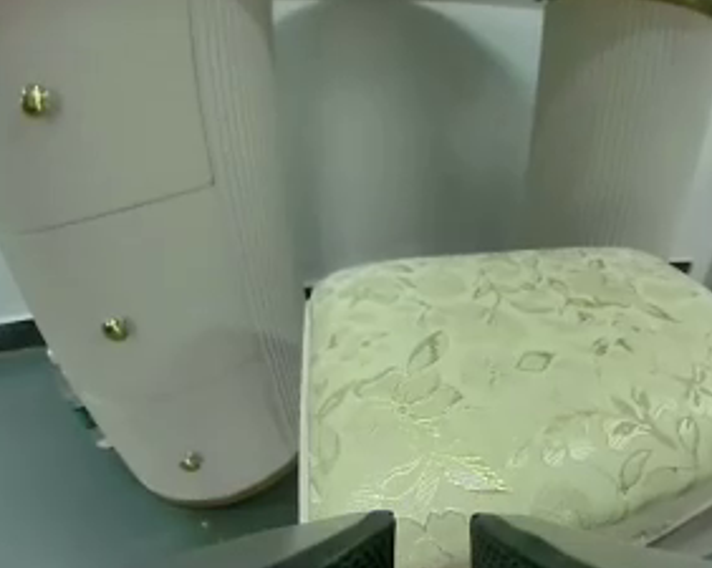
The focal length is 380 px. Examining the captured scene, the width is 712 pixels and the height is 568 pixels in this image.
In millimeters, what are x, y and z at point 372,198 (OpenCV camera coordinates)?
(35, -200, 885)

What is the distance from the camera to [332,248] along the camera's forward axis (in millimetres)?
939

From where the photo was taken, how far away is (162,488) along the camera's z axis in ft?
1.724

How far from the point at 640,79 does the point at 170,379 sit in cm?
68.3

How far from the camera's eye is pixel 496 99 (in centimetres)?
78.3

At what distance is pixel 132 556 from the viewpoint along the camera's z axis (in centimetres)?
47.3

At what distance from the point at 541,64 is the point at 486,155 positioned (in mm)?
343

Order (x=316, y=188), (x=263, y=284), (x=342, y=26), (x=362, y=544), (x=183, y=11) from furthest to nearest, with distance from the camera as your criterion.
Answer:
(x=316, y=188) → (x=342, y=26) → (x=263, y=284) → (x=183, y=11) → (x=362, y=544)

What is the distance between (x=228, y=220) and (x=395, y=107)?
53.6cm

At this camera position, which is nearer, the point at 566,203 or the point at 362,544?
the point at 362,544

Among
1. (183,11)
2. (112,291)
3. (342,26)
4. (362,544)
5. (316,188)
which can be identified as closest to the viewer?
(362,544)

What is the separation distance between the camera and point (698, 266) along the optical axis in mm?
987

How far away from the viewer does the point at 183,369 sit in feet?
1.413

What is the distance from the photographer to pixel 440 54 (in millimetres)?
740

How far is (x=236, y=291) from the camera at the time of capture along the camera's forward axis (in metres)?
0.441

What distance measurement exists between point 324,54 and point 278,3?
0.447ft

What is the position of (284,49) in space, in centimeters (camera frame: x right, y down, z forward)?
(-15.7, -47.4, 73.1)

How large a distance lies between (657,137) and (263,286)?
1.811 ft

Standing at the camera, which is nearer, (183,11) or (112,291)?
(183,11)

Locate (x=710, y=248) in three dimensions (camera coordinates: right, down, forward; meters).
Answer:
(1.182, -0.158, 0.954)

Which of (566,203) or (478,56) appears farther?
(478,56)

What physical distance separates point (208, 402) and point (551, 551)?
467 millimetres

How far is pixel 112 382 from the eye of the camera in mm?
407
